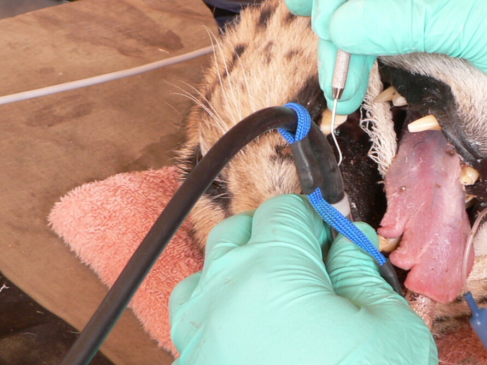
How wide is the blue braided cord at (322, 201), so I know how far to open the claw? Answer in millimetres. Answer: around 6mm
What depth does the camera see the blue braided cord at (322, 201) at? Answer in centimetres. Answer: around 54.3cm
